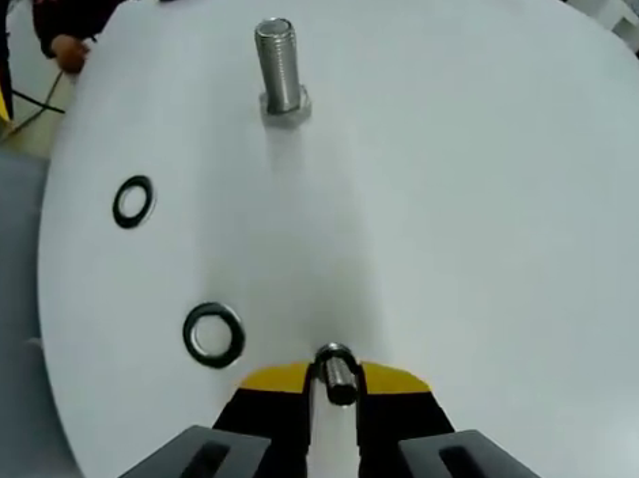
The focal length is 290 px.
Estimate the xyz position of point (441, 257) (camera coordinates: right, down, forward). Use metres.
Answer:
(0.067, 0.010, 0.148)

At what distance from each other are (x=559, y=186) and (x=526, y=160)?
1.42 inches

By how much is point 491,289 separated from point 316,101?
15.9 centimetres

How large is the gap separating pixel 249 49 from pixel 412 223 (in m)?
0.181

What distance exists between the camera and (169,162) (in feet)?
0.539

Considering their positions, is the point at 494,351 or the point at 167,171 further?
the point at 167,171

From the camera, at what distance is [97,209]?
158 millimetres

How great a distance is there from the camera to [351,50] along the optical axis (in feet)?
0.612

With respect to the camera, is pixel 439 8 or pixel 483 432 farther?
pixel 439 8

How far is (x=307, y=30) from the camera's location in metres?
0.193

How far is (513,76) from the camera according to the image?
0.612 feet

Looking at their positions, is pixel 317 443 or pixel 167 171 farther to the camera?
pixel 167 171

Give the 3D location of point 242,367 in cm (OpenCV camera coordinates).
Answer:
(-4.0, 6.6, 13.5)

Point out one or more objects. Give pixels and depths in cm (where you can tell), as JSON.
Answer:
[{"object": "large bolt", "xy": [279, 67], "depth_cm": 12.6}, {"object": "counter", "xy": [529, 179], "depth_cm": 16.0}, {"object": "small bolt", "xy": [337, 371]}]

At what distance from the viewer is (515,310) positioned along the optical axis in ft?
0.458

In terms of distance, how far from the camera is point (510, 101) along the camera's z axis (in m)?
0.178

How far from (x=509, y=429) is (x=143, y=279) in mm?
243

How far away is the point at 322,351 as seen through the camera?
13.7 centimetres
